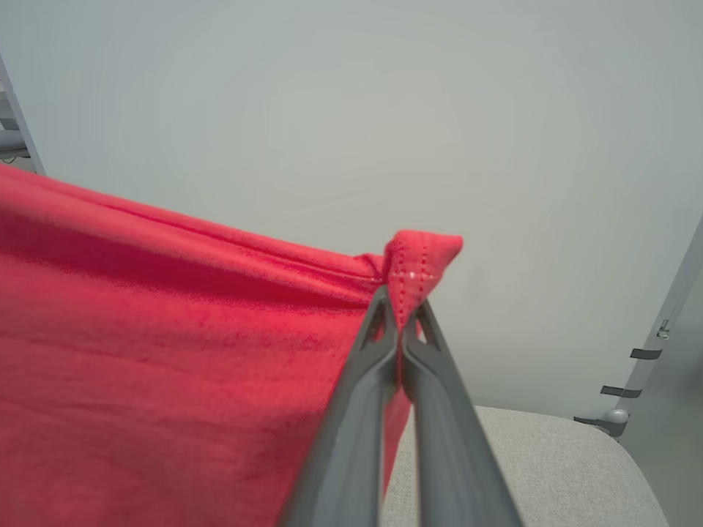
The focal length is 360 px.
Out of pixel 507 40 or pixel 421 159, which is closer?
pixel 507 40

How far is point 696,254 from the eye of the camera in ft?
1.489

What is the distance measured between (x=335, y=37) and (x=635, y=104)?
0.393 m

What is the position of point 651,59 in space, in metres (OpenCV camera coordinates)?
(0.348, -0.238, 0.374)

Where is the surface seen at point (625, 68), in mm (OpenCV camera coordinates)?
(324, -232, 387)

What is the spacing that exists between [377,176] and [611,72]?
0.330 m

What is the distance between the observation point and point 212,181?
2.171 ft

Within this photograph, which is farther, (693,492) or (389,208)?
(693,492)

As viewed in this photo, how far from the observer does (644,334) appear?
0.537 metres

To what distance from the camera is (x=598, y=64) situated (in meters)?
0.396

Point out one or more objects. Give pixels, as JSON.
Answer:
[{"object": "cloth", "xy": [102, 350]}]

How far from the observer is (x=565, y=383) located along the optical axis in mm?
628

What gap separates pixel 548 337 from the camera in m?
0.593

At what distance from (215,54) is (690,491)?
1437mm

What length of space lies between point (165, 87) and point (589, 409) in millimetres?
942

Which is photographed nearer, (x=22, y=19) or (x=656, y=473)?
(x=22, y=19)

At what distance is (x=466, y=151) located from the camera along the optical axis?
19.53 inches

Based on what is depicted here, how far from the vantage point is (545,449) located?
439 mm
